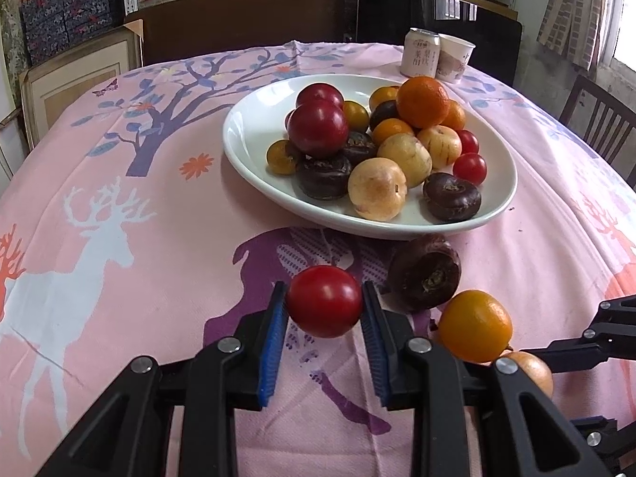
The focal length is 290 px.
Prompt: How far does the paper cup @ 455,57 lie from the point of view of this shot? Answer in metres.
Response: about 0.422 m

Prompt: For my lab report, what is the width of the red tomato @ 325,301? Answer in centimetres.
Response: about 2.9 cm

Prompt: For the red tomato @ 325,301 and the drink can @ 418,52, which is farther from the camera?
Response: the drink can

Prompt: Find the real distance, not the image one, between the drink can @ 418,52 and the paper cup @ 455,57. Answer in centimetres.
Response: about 7.4 cm

